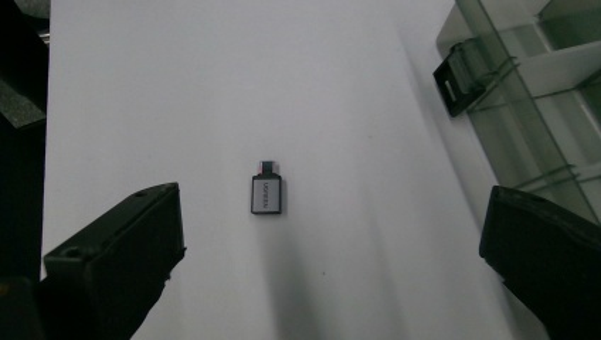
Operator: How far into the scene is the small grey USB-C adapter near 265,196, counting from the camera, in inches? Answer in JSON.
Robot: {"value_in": 5.9}
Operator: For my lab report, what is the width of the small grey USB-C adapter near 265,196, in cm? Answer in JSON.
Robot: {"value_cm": 1.4}
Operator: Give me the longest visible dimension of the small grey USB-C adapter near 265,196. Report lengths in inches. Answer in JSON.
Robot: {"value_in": 1.0}
